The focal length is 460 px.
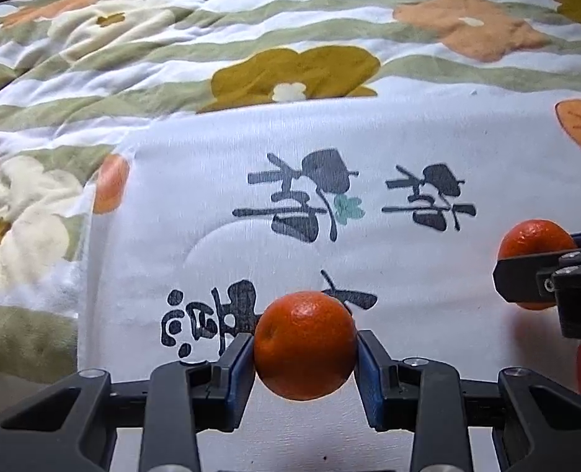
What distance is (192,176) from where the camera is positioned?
0.891 ft

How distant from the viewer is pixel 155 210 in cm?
25.5

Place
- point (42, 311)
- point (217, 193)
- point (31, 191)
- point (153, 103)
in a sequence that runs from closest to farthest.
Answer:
1. point (217, 193)
2. point (42, 311)
3. point (31, 191)
4. point (153, 103)

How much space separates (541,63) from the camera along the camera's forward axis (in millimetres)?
687

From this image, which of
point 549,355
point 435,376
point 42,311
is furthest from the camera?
point 42,311

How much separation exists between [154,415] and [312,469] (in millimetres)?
107

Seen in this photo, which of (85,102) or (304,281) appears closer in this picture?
(304,281)

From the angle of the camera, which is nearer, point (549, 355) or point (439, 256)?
point (549, 355)

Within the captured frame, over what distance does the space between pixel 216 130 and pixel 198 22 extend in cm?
65.5

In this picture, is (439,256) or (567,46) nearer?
(439,256)

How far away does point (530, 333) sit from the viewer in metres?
0.194

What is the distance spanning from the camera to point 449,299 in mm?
210

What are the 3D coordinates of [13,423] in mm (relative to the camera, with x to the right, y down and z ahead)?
(-56, 37, 75)

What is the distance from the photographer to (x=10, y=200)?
0.563 m

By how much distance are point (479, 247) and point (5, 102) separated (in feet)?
2.755

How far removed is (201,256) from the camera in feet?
0.767

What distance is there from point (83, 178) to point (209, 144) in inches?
14.34

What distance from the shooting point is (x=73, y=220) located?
516mm

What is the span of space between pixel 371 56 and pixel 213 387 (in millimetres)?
672

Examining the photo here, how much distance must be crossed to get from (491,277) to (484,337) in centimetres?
3.5

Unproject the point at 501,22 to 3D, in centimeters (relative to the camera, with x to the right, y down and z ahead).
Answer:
(41.1, -42.2, 77.3)

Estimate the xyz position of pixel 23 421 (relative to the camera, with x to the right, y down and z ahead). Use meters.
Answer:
(-0.055, 0.038, 0.078)

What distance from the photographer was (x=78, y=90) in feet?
2.365
